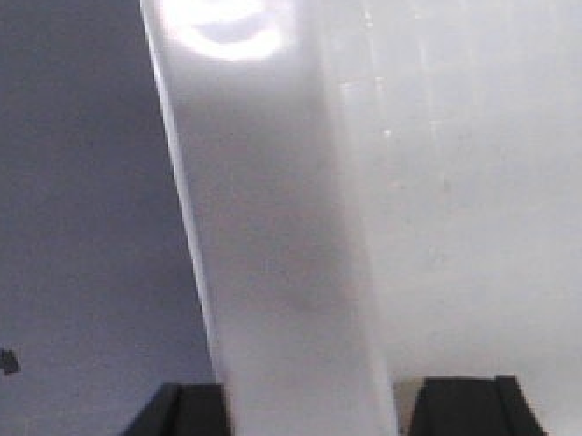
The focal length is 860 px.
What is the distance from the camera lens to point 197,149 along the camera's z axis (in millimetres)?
74

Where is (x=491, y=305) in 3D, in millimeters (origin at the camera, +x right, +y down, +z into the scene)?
(73, 32, 312)

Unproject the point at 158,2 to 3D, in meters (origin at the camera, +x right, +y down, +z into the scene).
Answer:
(-0.011, -0.018, 0.074)

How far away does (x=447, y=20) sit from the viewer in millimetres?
303

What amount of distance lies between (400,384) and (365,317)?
26.1 centimetres

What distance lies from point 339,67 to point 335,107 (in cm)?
24.0

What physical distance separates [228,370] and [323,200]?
1.7cm

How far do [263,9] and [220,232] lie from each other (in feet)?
0.064

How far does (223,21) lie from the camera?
75 mm

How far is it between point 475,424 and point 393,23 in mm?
229

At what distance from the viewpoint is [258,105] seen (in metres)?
0.074

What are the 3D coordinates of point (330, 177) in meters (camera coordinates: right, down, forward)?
(0.003, -0.004, 0.076)

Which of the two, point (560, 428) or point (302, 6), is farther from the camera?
point (560, 428)

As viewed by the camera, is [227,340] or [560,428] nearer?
[227,340]

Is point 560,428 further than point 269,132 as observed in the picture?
Yes

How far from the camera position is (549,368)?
1.059 ft

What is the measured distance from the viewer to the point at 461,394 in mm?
100

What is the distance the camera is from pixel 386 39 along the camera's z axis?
304mm

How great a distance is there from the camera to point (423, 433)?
0.095 metres

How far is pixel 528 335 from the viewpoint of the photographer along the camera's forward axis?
31.5 cm
